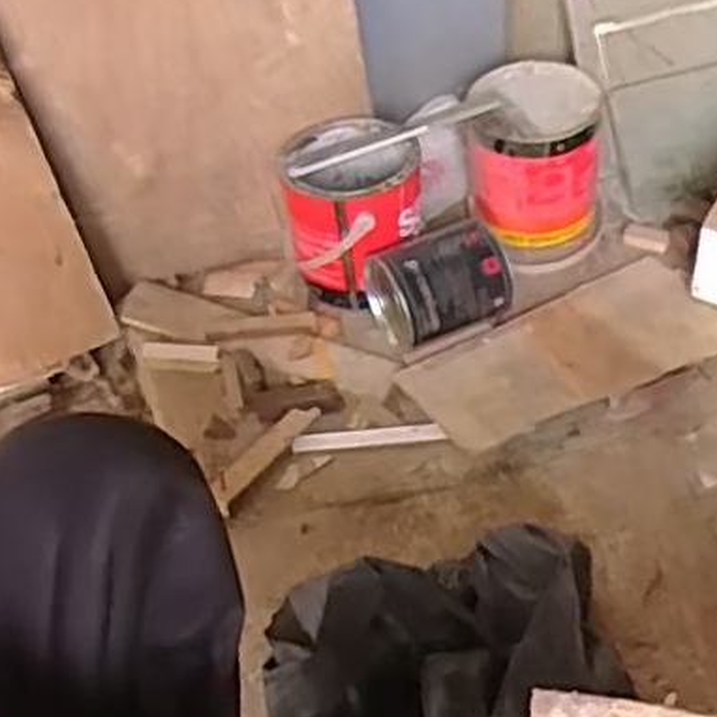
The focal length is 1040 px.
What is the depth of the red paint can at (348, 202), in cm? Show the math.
Opposite edges: (352, 117), (352, 308)
True size ≈ 21.3 cm
Size in pixels = 308 - 117 = 191 px
Depth = focal length · true size / size in pixels = 1040 · 21.3 / 191 = 116.0 cm
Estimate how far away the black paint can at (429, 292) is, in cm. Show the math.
Opposite edges: (369, 311), (506, 256)
True size ≈ 15.6 cm
Size in pixels = √((506 - 369)² + (311 - 256)²) = 148 px
Depth = focal length · true size / size in pixels = 1040 · 15.6 / 148 = 109.6 cm
